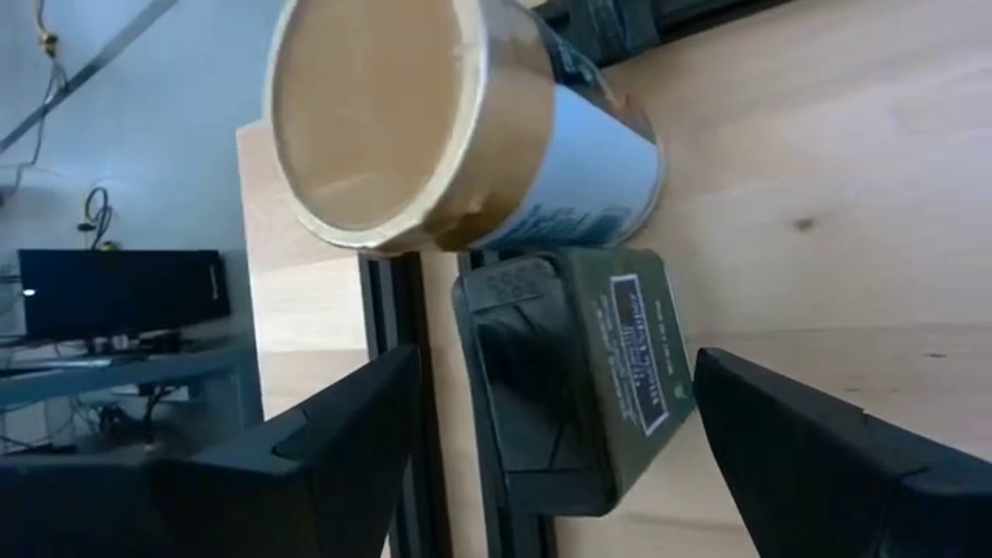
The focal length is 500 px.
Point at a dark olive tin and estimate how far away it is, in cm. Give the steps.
Location: (597, 380)
Opposite edges: (551, 251), (613, 507)
Size in pixels = sqrt((613 - 551)**2 + (507 - 251)**2) = 263 px
Real size ~ 5.9 cm
Distance = focal length * real size / size in pixels = 500 * 5.9 / 263 = 11.2 cm
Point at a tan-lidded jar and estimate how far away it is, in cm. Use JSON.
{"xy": [450, 140], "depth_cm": 8.5}
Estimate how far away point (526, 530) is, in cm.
19.7
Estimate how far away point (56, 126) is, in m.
2.64
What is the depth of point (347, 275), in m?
0.26
